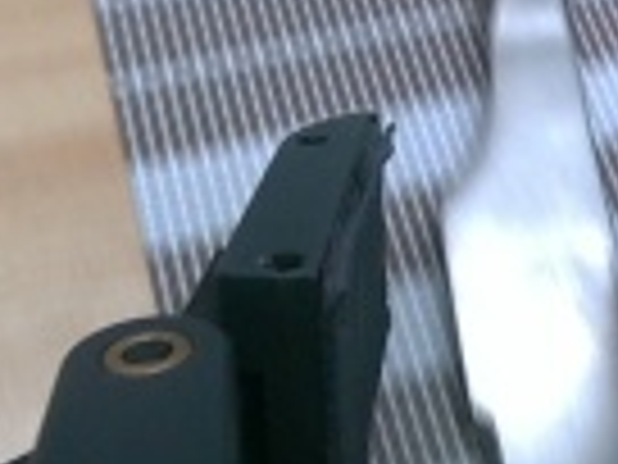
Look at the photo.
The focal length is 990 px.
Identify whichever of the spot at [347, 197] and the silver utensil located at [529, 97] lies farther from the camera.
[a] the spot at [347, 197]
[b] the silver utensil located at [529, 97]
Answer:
[b] the silver utensil located at [529, 97]
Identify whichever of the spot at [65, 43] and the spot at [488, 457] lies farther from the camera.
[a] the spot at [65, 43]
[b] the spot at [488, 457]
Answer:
[a] the spot at [65, 43]
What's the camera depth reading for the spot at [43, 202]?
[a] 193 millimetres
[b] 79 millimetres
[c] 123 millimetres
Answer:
[c] 123 millimetres
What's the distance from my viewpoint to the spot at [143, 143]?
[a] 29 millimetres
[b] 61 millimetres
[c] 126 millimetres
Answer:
[c] 126 millimetres
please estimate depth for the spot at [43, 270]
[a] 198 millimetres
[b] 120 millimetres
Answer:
[b] 120 millimetres
